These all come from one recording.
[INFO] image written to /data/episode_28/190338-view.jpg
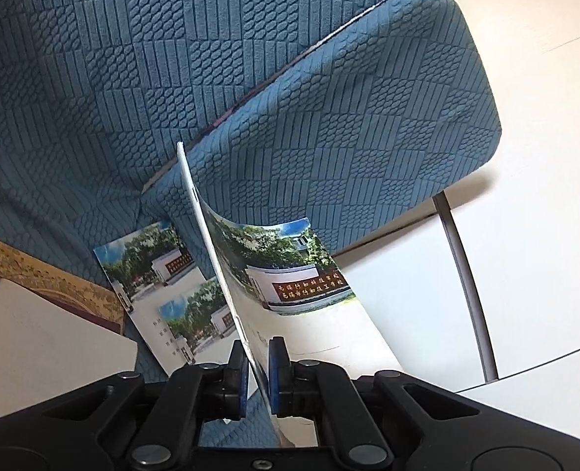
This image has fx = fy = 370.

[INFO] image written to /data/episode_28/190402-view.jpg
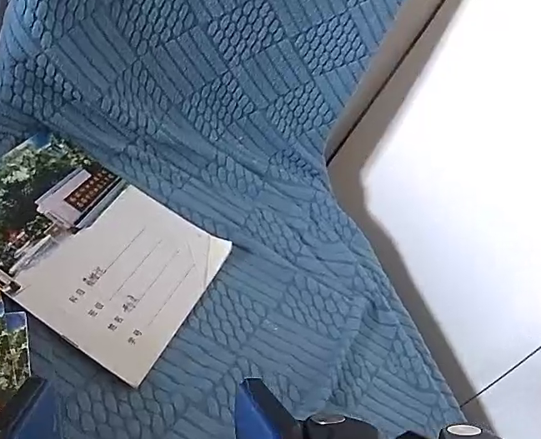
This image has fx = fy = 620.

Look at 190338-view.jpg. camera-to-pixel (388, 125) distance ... 530 millimeters
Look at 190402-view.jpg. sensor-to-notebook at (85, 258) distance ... 457 millimeters
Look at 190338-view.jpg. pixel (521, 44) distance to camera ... 786 millimeters
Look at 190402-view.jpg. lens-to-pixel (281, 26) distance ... 581 millimeters
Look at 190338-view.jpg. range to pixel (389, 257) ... 810 millimeters
